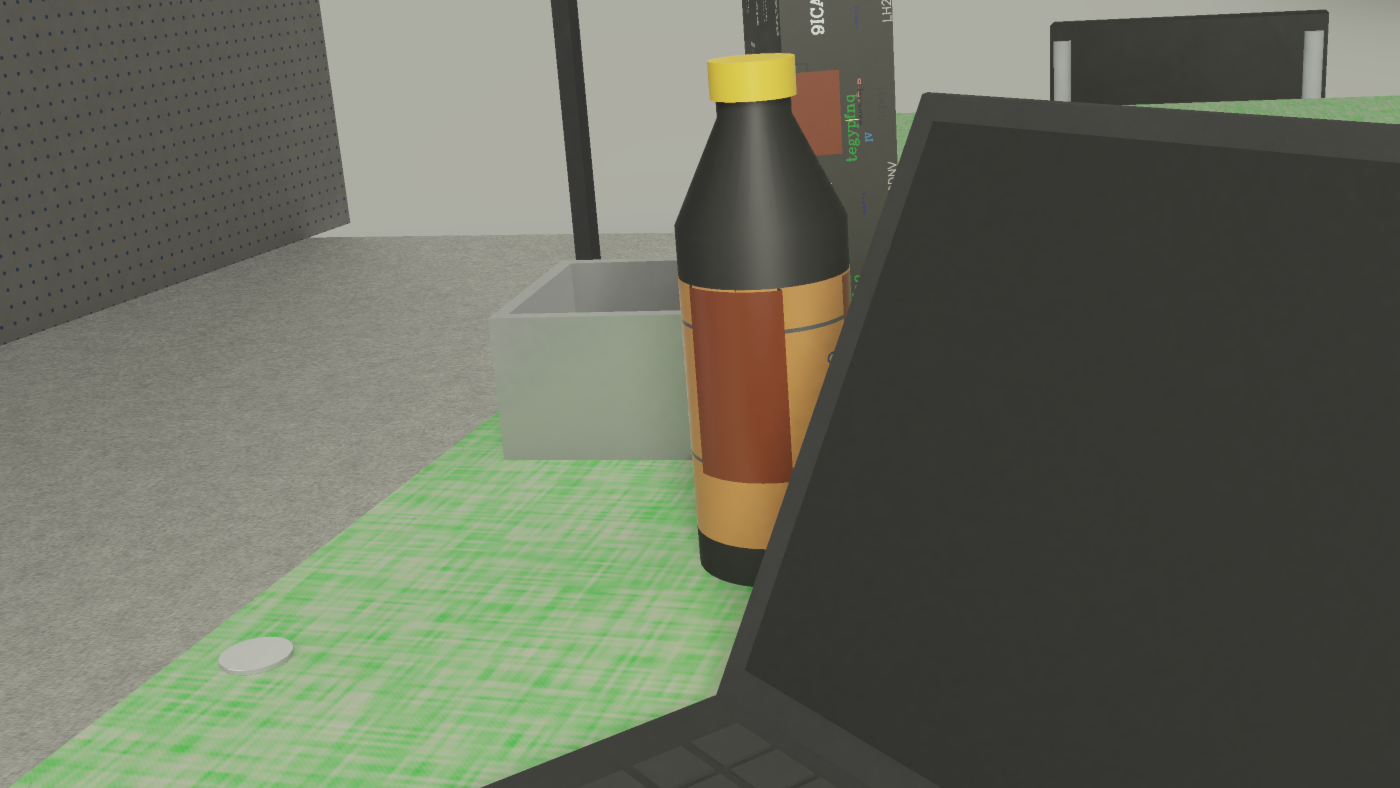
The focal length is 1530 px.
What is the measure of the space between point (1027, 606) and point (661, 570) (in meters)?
0.219

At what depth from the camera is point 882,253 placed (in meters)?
0.446

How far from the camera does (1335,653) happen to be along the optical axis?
30.9 cm

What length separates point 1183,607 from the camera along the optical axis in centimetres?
33.9

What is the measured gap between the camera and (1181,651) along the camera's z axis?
0.336 metres

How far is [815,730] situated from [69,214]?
4826 mm

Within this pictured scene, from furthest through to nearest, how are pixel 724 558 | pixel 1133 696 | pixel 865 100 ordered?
pixel 865 100 > pixel 724 558 > pixel 1133 696

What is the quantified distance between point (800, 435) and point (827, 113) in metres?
0.304

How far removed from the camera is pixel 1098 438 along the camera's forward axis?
36.8 centimetres

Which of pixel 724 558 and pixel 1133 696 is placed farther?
pixel 724 558

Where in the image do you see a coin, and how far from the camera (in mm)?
(256, 656), 520 mm

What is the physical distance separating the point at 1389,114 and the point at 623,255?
375.5cm

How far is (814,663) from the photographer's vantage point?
0.424 m

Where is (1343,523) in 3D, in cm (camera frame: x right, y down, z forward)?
(13.2, 2.7, 31.5)

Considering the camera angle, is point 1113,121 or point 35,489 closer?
point 1113,121

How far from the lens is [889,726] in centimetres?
39.6

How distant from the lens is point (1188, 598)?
0.338 metres

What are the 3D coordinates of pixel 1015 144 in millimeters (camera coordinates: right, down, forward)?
(85, -68, 415)
